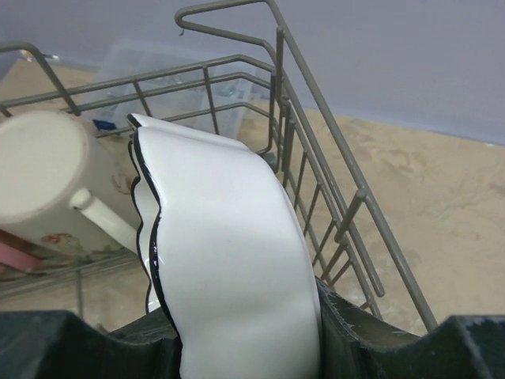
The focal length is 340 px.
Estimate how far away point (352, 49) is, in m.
0.400
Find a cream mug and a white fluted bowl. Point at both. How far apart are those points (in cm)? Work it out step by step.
Cream mug: at (20, 177), depth ≈ 25.5 cm
White fluted bowl: at (230, 244), depth ≈ 8.9 cm
Difference across the image ≈ 17.7 cm
Depth difference = 25.5 − 8.9 = 16.6 cm
Straight-line distance = √(difference across the image² + depth difference²) = √(17.7² + 16.6²) = 24.3 cm
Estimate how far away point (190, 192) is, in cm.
9.1
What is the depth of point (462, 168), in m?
0.444
